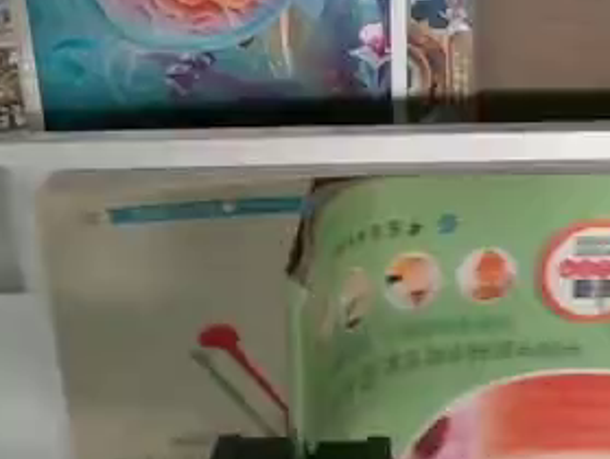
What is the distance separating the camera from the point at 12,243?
230 millimetres

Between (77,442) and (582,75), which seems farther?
(582,75)

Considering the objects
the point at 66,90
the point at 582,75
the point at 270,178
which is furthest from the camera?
the point at 582,75

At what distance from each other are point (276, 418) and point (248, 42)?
0.144 metres

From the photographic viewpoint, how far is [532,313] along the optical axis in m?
0.226

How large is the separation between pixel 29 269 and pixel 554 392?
5.81 inches

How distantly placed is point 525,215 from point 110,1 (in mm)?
166

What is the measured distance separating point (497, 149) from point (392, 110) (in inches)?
4.32

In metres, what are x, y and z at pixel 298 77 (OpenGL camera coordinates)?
(-0.002, 0.058, -0.324)

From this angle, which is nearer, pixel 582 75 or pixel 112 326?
pixel 112 326

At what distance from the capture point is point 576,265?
222 mm

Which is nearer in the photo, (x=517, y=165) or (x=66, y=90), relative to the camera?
(x=517, y=165)

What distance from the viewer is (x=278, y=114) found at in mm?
328

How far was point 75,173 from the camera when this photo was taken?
227 millimetres

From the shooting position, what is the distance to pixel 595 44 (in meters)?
0.331

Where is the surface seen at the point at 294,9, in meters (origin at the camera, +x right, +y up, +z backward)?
(-0.004, 0.082, -0.315)

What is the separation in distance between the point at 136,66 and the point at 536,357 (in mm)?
174

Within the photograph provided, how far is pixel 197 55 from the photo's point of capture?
0.312 m

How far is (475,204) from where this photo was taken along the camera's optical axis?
218 millimetres

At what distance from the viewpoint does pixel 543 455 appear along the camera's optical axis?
0.242 metres

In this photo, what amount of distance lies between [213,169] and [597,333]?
0.114 meters

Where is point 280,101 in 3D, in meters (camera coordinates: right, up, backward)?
(-0.009, 0.049, -0.326)

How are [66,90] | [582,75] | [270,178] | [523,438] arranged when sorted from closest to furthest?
[270,178] → [523,438] → [66,90] → [582,75]
